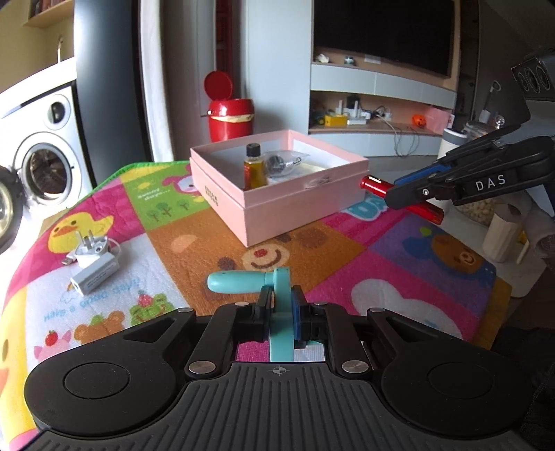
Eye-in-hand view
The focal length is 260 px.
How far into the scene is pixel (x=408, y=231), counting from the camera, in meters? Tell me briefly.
0.313 m.
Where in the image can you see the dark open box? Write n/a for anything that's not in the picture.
n/a
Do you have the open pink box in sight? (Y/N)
Y.
